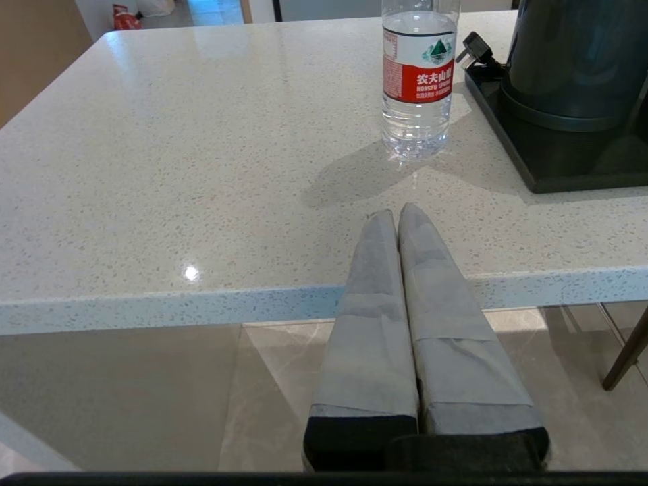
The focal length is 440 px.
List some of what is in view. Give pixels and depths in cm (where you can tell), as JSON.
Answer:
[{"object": "black kettle tray", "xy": [598, 177], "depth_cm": 36.1}, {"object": "clear water bottle", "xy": [418, 82]}]

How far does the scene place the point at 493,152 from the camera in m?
0.43

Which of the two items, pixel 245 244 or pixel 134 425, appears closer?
pixel 245 244

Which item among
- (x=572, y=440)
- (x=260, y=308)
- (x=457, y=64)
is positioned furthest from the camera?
(x=572, y=440)

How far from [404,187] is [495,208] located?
0.08m

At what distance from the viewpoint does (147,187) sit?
17.18 inches

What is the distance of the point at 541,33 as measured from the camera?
0.41 meters

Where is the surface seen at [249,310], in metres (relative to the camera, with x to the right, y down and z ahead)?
(-0.056, 0.052, 0.340)

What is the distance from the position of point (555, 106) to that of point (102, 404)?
0.67 meters

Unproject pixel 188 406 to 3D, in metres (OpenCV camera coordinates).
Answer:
(-0.278, 0.340, 0.926)

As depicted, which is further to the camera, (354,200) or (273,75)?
(273,75)

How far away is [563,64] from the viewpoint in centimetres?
40.5

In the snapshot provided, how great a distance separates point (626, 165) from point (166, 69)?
23.51 inches

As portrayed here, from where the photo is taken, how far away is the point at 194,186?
43.1cm

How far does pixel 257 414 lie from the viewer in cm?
119.2

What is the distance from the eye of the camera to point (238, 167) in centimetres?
44.8

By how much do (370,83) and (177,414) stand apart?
706 mm

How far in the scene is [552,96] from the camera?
428 mm
